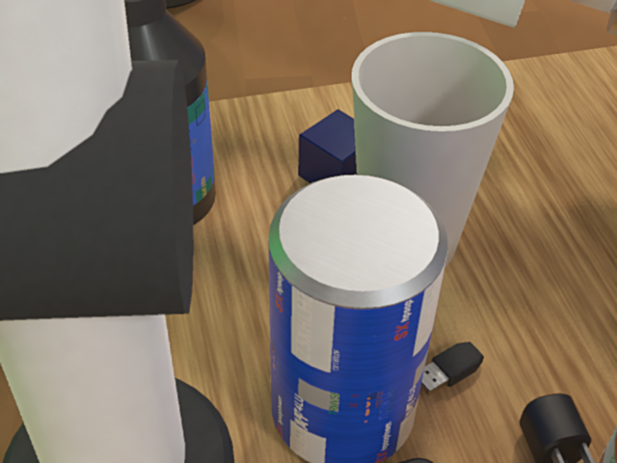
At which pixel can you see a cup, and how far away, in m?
(431, 97), 0.457 m

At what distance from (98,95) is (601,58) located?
0.474 metres

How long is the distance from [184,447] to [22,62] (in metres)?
0.206

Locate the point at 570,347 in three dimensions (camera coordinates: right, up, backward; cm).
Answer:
(12.9, -5.7, -44.5)

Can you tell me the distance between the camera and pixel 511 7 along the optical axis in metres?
0.443

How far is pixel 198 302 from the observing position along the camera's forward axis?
459 millimetres

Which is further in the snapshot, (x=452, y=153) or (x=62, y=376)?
(x=452, y=153)

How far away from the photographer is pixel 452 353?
430 mm

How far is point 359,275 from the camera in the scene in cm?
31.4

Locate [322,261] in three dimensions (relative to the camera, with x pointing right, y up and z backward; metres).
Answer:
(0.005, -0.011, -0.318)

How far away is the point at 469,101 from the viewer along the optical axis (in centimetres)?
44.6

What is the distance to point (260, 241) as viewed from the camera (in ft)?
1.605

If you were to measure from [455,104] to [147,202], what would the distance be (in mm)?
267

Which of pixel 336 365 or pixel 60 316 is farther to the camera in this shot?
pixel 336 365

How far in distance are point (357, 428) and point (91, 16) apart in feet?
0.713

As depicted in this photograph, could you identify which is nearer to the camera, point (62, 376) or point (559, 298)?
point (62, 376)

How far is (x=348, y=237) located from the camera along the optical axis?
326mm

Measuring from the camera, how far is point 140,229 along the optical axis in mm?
218
